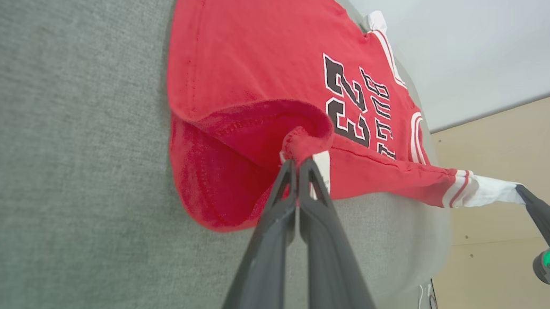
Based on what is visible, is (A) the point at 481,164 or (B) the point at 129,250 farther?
(A) the point at 481,164

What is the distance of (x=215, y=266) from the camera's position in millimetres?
153

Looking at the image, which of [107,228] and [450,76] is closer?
[107,228]

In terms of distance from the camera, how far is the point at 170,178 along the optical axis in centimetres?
14.4

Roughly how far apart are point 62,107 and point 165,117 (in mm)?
46

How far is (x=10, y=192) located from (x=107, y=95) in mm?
58

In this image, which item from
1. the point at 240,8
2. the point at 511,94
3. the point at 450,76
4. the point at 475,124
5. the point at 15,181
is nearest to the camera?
the point at 15,181

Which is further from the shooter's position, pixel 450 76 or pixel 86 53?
pixel 450 76

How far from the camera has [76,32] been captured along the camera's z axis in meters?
0.13

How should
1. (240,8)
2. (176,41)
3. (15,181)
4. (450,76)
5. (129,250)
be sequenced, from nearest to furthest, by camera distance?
1. (15,181)
2. (129,250)
3. (176,41)
4. (240,8)
5. (450,76)

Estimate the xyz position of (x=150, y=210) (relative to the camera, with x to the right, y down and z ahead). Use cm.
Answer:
(-6.3, 2.9, 13.5)

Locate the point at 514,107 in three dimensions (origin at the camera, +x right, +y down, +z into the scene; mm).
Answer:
(1076, -212, 1039)

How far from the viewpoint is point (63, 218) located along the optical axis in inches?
4.34

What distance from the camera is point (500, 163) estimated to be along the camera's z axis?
994 millimetres

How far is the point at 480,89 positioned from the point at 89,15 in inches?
50.31

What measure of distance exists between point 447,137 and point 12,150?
4.770 ft

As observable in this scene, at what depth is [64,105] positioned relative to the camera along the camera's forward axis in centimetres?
11.9

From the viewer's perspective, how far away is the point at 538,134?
2.998ft

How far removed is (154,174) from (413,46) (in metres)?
0.85

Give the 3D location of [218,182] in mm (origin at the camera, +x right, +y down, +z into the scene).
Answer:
(-33, 16, 155)

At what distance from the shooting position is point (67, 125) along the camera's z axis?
0.386ft

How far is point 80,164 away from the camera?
118 millimetres
